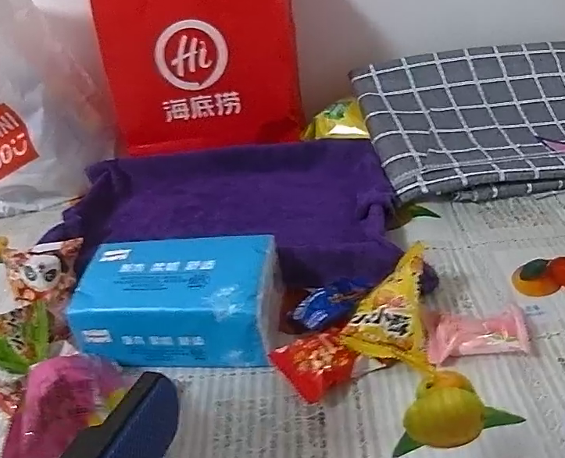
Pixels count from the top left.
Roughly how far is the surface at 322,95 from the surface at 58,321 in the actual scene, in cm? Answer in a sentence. The surface at 322,95 and the surface at 58,321 are 45.8 centimetres apart.
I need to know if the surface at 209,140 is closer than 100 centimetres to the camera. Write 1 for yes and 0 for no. 1
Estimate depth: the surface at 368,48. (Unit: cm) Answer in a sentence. The camera is separated from the surface at 368,48 by 62.2 centimetres.
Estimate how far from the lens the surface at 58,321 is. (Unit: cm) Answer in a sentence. Along the camera's viewing axis, the surface at 58,321 is 38.5 centimetres out.
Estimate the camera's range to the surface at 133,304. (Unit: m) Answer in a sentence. From the lens, the surface at 133,304 is about 0.330 metres away.
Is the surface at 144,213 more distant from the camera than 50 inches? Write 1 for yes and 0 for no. 0
